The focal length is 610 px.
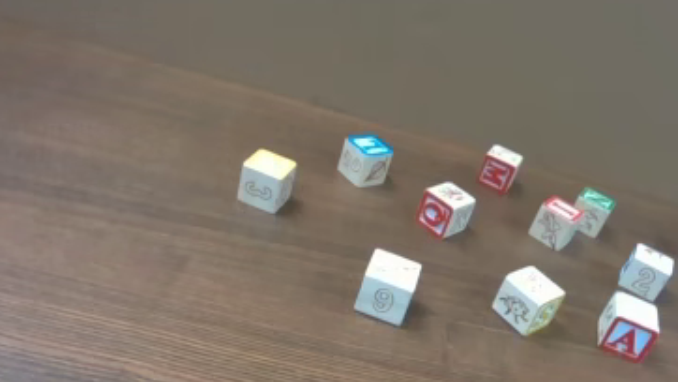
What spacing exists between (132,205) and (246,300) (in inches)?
4.32

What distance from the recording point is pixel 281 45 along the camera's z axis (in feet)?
1.955

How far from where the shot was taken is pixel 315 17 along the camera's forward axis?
0.579m

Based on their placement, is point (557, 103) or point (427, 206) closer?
point (427, 206)

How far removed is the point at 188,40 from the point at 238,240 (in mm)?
281

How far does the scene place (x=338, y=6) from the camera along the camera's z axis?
572 mm

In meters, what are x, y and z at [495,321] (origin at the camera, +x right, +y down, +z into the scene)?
(0.102, 0.085, 0.387)

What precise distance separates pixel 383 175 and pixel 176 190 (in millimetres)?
165

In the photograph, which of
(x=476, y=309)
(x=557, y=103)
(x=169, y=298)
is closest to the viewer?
(x=169, y=298)

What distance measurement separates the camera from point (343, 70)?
60.1 centimetres

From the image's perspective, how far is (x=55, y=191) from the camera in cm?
39.8

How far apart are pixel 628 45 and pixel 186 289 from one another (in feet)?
1.502

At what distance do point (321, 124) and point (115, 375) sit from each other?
13.41 inches

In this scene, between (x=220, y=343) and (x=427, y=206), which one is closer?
(x=220, y=343)

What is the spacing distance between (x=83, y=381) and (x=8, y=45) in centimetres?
39.0

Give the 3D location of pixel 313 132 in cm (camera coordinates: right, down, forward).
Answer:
(-2.2, -5.3, 56.1)

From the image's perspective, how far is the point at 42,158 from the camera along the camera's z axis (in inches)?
16.74

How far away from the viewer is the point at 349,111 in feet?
2.036

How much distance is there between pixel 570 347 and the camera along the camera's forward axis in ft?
1.251

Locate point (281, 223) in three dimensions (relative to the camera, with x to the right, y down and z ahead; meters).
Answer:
(-0.038, 0.023, 0.425)

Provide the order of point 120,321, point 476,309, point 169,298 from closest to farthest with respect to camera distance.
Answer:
1. point 120,321
2. point 169,298
3. point 476,309

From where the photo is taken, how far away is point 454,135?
62.2 cm

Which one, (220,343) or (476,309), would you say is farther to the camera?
(476,309)
